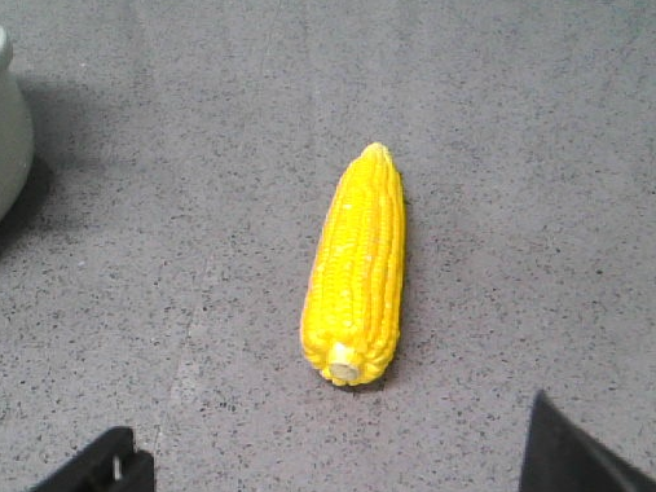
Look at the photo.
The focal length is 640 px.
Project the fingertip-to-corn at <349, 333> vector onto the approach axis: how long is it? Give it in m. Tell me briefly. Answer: About 0.181m.
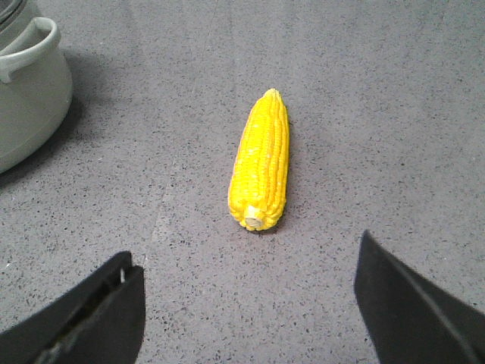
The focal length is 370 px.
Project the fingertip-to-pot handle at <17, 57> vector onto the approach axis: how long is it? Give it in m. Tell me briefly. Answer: About 0.226m.
